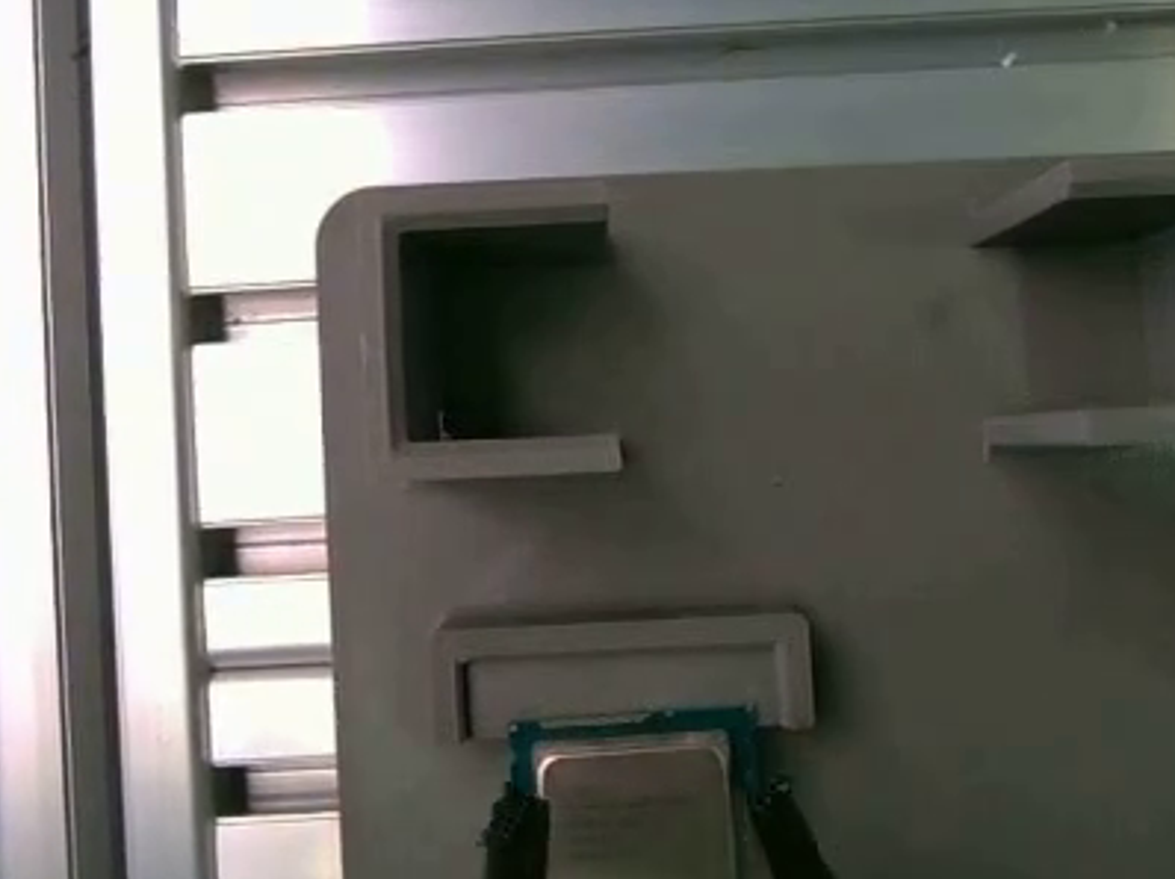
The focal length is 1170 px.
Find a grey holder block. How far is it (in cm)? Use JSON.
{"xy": [1167, 266], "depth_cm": 18.1}
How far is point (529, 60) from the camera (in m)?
0.20
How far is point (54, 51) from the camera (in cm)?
20.3
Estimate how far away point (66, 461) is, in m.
0.20
